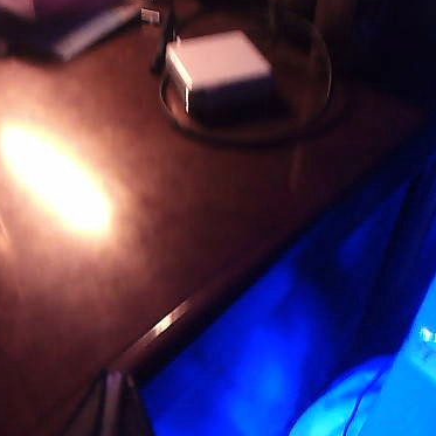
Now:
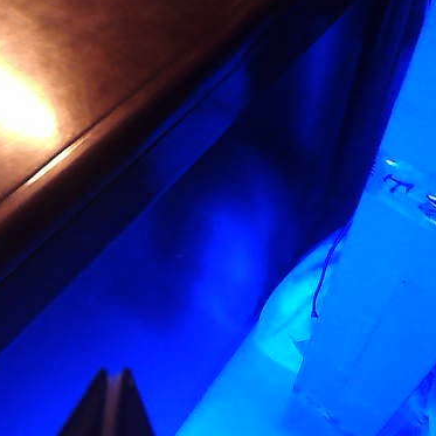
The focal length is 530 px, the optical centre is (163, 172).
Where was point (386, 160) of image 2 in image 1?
[421, 329]
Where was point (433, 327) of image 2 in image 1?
out of view
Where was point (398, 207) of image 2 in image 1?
[429, 372]
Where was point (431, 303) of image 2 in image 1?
out of view
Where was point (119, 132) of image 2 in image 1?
[200, 315]
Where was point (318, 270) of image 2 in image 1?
[352, 399]
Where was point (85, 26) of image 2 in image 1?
[176, 208]
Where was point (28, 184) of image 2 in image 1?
[129, 355]
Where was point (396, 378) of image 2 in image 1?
out of view
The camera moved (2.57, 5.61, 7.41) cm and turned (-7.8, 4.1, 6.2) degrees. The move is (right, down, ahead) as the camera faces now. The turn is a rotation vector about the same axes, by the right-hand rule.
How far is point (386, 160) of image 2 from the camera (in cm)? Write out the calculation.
In image 1: (421, 329)
Lens distortion: small
Without the rotation = (421, 329) rotated by (7.8, -4.1, -6.2) degrees = (380, 225)
Disparity in y = 225 − 160 = 65 px
Pixels from centre = 225 − 172 = 53 px
Depth = (focal length × move down − pixels from centre × move ahead) / disparity = (530 × 5.61 − 53 × 7.41) / 65 = (2973.3 − 392.73) / 65 = 2580.57 / 65 = 39.7 cm
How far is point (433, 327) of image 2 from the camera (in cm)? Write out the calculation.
In image 1: out of view, so can't triangulate
Depth by eye ≈ 46.3 cm
